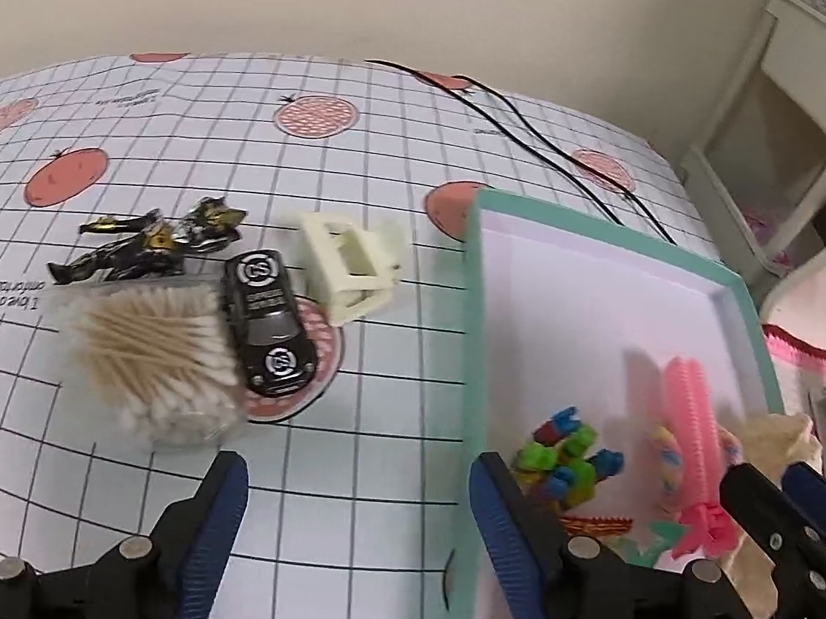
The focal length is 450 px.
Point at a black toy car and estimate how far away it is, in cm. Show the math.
Pixel: (278, 353)
Edge pixels: (232, 333), (298, 314)
Apparent size = √((298 - 232)² + (333 - 314)²) = 69 px
Physical size ≈ 3.0 cm
Distance = focal length × physical size / apparent size = 450 × 3.0 / 69 = 19.6 cm
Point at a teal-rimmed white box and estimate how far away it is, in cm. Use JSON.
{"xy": [578, 307], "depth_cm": 23.8}
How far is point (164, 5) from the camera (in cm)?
35.0
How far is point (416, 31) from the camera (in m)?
0.39
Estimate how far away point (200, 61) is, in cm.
35.2
